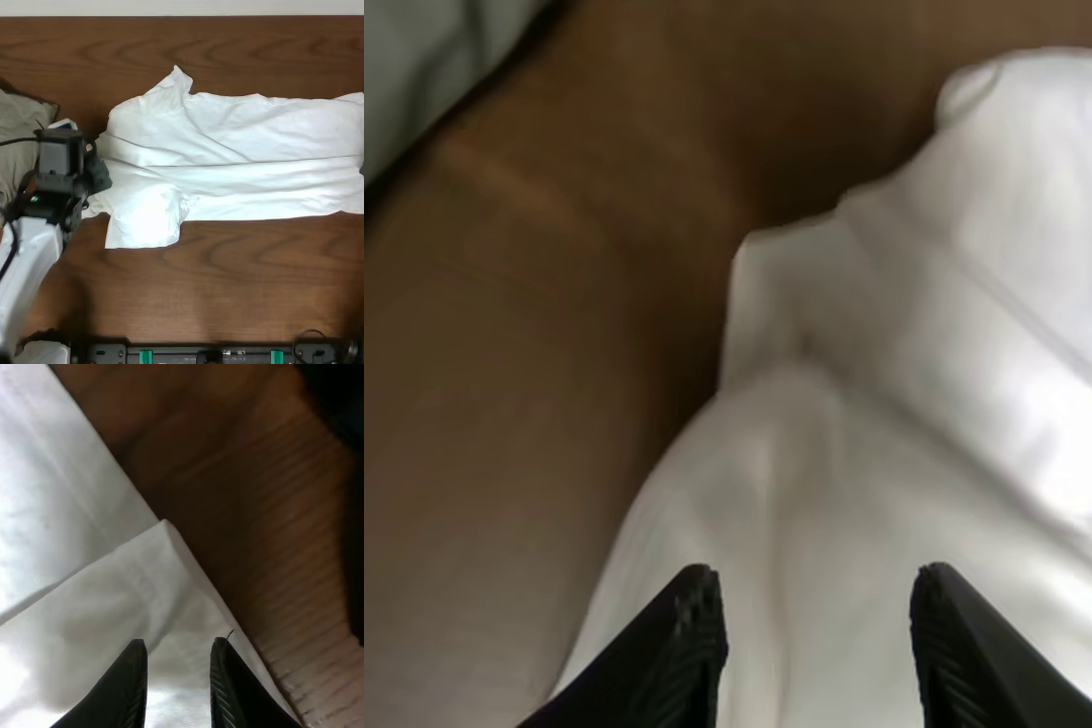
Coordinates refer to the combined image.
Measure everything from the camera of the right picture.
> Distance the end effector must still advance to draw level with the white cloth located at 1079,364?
0.130 m
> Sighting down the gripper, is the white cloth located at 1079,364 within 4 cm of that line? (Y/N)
N
